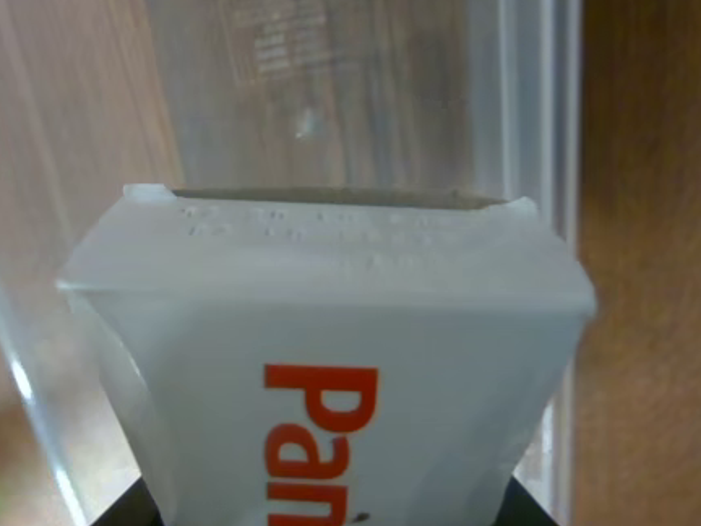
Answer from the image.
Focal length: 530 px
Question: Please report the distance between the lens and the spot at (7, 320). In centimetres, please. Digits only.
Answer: 24.5

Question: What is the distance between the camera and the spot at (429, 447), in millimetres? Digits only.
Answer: 58

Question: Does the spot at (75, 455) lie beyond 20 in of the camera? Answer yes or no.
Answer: No.

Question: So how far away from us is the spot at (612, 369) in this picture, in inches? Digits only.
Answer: 8.6

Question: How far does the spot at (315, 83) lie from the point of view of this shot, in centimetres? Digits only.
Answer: 19.0

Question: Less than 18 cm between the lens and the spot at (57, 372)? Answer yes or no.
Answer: No.

